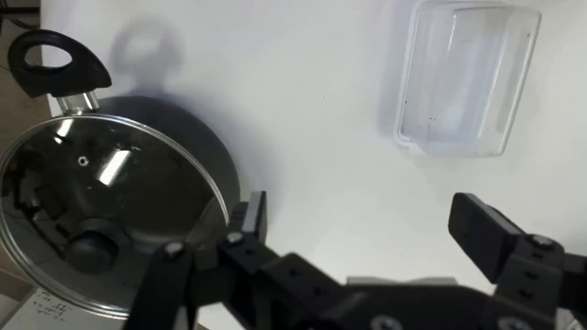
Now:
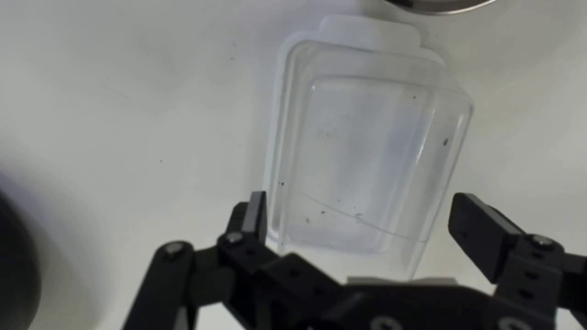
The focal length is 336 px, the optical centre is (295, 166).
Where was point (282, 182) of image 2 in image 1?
[406, 101]
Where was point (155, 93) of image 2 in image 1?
[328, 50]
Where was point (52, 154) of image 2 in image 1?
[256, 101]
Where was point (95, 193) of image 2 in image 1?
[280, 126]
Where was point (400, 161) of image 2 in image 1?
[485, 75]
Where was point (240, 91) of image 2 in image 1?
[381, 41]
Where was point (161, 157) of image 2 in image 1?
[327, 94]
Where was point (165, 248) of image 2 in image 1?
on the gripper
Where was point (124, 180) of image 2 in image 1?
[301, 114]
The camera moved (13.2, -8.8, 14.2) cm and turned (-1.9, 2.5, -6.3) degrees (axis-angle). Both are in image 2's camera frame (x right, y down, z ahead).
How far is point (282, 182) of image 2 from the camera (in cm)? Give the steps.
Same point in image 1: (406, 101)
Lens distortion: small
With the camera's turn undone = (406, 101) rotated by (1.9, -2.5, 6.3) degrees = (398, 102)
Shift in x = 398 - 282 = 116 px
Pixels from centre = 398 - 295 = 103 px
Depth = (focal length * move right - pixels from centre * move ahead) / shift = (336 * 13.2 - 103 * 14.2) / 116 = (4435.2 - 1462.6) / 116 = 2972.6 / 116 = 25.6 cm
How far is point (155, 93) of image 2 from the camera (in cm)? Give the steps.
Same point in image 1: (328, 50)
Lens distortion: small
With the camera's turn undone = (328, 50) rotated by (1.9, -2.5, 6.3) degrees = (327, 41)
Shift in x = 327 - 155 = 172 px
Pixels from centre = 327 - 295 = 32 px
Depth = (focal length * move right - pixels from centre * move ahead) / shift = (336 * 13.2 - 32 * 14.2) / 172 = (4435.2 - 454.4) / 172 = 3980.8 / 172 = 23.1 cm
